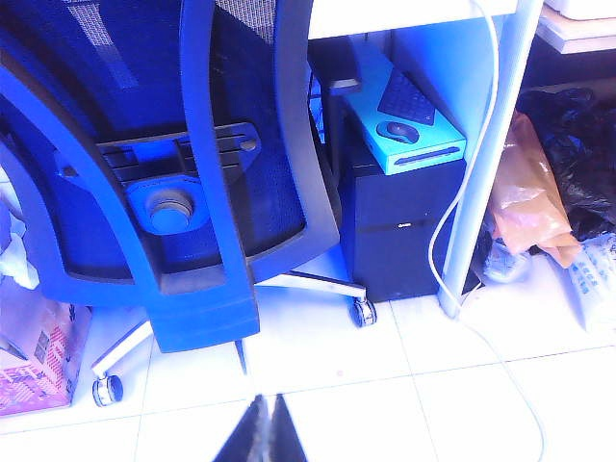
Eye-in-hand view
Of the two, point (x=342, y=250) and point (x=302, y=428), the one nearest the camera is point (x=302, y=428).
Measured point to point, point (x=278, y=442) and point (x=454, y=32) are 0.705 m apart.
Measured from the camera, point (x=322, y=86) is 0.684 m away.
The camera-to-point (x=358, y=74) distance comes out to 0.692 m.
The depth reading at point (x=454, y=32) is 0.661 m.
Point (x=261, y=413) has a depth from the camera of 0.088 m.
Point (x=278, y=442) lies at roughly 0.080 m from the camera.
